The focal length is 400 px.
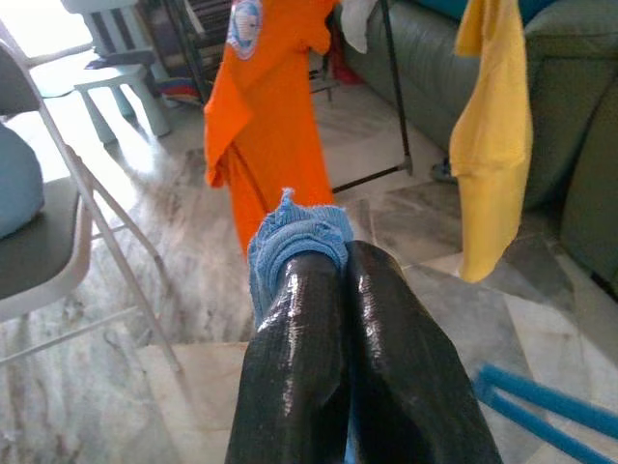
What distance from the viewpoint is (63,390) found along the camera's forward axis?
0.923 meters

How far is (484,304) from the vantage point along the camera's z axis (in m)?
0.927

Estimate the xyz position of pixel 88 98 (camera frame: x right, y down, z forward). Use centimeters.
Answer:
(-84.6, -49.7, 146.3)

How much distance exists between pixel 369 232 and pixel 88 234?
0.698 meters

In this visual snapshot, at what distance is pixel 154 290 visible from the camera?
107.8 cm

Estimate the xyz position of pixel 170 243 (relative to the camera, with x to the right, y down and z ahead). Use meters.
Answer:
(-0.435, 0.040, 1.191)

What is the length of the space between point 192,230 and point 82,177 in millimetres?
441

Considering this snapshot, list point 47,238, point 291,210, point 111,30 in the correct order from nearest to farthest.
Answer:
point 291,210 < point 47,238 < point 111,30

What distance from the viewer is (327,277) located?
0.074 metres

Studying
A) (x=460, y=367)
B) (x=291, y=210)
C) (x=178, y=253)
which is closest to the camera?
(x=460, y=367)

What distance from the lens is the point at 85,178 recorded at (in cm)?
82.0

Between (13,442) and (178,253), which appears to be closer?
(13,442)

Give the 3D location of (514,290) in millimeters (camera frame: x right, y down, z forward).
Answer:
(487, 146, 939)

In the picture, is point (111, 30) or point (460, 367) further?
point (111, 30)

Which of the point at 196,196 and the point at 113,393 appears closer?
the point at 113,393

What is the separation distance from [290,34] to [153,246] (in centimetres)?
79.0

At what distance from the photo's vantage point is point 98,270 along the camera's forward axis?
3.750ft

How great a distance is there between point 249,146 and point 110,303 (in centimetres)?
76.4

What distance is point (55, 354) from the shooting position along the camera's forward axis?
98.6 cm

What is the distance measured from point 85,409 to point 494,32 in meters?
1.087

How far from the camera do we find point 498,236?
746 millimetres

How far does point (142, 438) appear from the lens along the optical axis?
0.835 metres

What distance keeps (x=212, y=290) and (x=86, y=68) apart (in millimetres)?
1078
